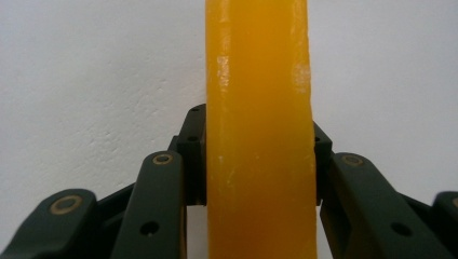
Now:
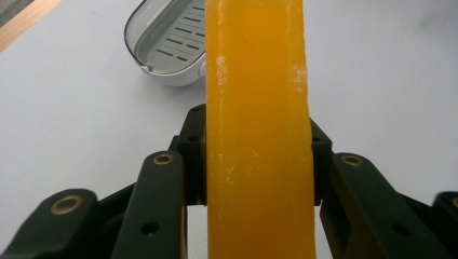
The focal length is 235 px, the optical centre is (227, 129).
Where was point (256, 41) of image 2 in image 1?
moved
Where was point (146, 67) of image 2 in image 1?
out of view
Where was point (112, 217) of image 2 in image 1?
on the gripper
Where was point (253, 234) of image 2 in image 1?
moved
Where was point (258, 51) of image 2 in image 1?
moved
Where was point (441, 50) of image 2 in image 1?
out of view
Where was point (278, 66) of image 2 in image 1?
moved
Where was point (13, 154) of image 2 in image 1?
out of view
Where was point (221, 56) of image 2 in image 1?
moved
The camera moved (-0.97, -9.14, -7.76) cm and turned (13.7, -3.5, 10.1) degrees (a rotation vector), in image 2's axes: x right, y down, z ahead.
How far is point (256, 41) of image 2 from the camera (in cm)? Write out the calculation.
Same point in image 1: it moved, so can't triangulate
Depth ≈ 7.7 cm
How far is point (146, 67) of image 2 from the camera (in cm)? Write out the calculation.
Same point in image 1: out of view, so can't triangulate
Depth ≈ 21.3 cm
